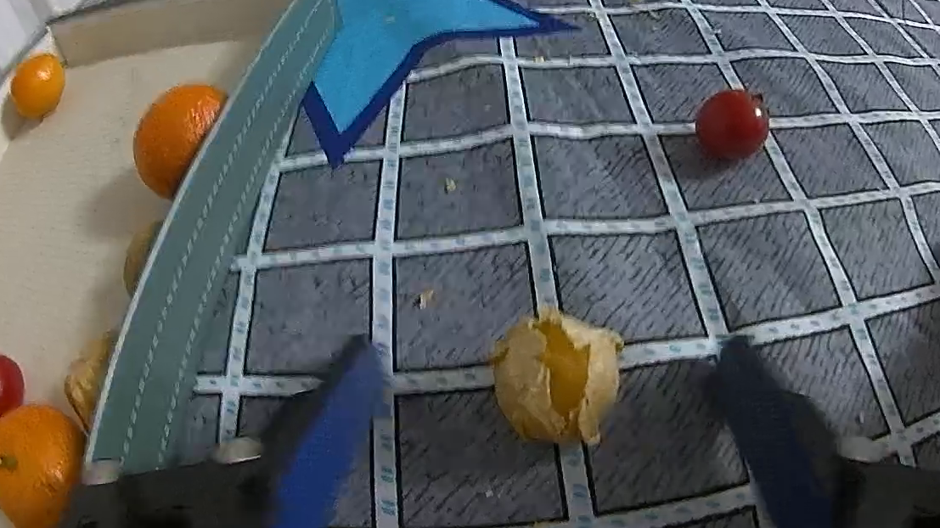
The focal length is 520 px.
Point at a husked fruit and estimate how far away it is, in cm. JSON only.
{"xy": [555, 379], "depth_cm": 9.4}
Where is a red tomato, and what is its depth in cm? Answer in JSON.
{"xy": [730, 126], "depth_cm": 14.9}
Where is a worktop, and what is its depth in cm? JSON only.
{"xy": [644, 222], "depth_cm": 14.6}
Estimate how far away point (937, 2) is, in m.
0.258
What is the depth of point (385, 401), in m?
0.114
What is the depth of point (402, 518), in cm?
9.6
